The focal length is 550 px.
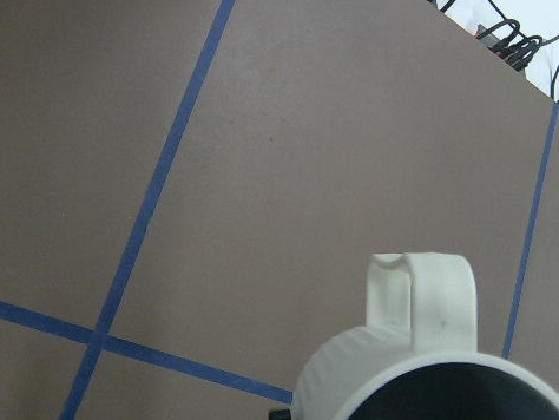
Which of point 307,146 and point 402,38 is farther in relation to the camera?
point 402,38

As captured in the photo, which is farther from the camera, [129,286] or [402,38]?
[402,38]

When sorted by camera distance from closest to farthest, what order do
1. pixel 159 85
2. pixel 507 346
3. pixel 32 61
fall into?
pixel 32 61, pixel 159 85, pixel 507 346

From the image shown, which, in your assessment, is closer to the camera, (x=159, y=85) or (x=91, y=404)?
(x=91, y=404)

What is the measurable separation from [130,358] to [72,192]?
0.118 m

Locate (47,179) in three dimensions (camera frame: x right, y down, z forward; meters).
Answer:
(-0.150, -0.020, 0.355)

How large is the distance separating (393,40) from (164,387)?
36.7 centimetres

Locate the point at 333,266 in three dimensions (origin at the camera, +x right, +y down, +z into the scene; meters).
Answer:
(0.045, 0.047, 0.462)

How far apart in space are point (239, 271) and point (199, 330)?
0.173ft

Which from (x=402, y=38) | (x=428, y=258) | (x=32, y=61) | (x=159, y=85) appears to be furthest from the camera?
(x=402, y=38)

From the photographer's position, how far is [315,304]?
17.73 inches

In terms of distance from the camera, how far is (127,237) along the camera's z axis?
0.378 meters

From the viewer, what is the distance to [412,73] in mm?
528

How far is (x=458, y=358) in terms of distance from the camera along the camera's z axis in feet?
0.526

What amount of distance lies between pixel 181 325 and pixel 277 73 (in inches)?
8.44

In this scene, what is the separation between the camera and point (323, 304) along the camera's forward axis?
1.490 feet

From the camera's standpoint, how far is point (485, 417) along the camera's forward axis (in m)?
0.194

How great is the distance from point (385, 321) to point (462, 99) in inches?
16.57

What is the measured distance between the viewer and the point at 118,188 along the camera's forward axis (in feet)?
1.240

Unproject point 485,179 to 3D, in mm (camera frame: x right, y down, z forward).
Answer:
(213, -31, 568)

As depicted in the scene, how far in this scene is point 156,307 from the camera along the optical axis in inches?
15.12

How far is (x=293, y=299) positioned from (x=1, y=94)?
10.02 inches

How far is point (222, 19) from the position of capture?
0.429 metres
